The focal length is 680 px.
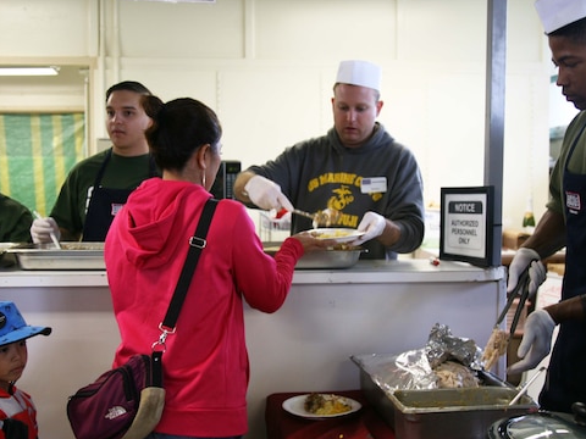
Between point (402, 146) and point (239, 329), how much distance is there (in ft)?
4.33

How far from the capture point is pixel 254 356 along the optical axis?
2.22m

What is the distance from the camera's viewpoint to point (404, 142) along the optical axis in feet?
20.7

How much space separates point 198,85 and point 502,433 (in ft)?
17.2

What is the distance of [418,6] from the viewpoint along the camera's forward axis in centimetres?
625

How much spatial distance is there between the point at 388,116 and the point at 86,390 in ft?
16.5

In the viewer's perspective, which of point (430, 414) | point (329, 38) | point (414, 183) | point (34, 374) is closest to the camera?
point (430, 414)

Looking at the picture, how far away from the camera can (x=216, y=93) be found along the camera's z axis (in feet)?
20.1

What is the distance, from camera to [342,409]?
6.39 ft

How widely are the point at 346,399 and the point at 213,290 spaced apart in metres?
0.67

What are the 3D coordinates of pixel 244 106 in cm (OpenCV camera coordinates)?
(-44, -103, 616)

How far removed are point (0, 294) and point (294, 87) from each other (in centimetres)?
439

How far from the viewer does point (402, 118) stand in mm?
6252

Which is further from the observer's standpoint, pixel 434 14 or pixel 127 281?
pixel 434 14

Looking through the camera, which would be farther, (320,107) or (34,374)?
(320,107)

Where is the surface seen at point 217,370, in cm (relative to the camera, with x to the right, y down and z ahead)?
(-18, 36, 161)

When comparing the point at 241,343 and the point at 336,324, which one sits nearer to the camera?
the point at 241,343

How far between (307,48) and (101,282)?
4499mm

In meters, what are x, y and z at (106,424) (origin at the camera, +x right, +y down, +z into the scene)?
(-0.43, 0.47, 1.54)

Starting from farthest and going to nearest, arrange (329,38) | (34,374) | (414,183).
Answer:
(329,38)
(414,183)
(34,374)

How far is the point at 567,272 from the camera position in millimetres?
1893

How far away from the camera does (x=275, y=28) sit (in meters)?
6.14

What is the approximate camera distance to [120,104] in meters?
2.91
